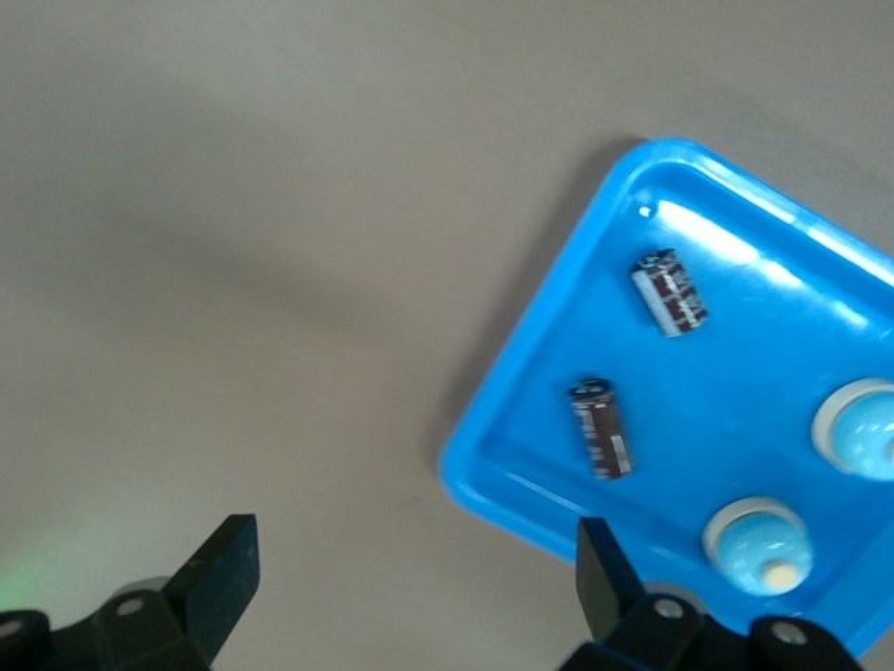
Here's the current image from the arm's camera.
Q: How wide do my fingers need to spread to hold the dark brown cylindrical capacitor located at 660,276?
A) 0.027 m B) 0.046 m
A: A) 0.027 m
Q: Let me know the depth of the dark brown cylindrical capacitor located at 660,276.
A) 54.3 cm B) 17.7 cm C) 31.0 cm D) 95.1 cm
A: C) 31.0 cm
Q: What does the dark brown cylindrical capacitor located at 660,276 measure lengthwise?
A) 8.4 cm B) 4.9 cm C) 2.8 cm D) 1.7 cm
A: B) 4.9 cm
